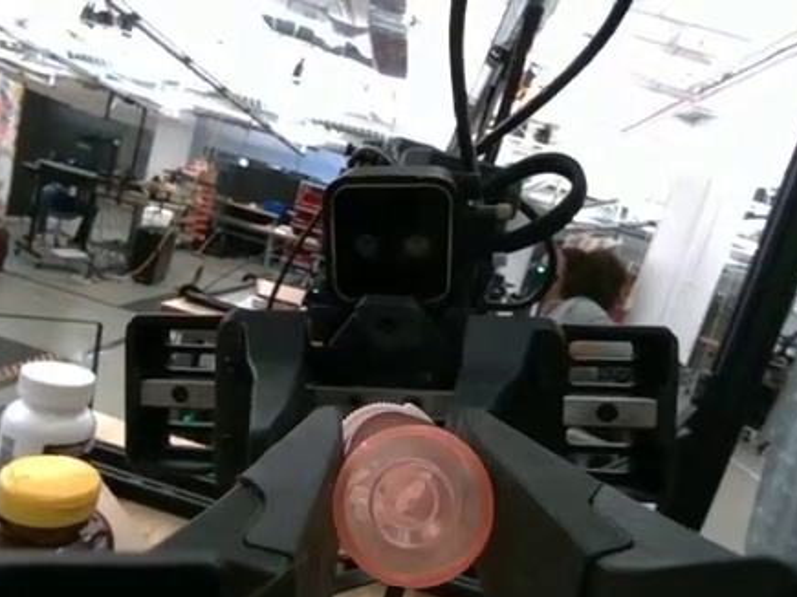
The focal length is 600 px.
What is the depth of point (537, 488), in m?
0.07
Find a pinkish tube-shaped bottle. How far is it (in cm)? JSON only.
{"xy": [411, 513], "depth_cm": 8.1}
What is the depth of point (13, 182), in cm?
497.6
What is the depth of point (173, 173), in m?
5.27
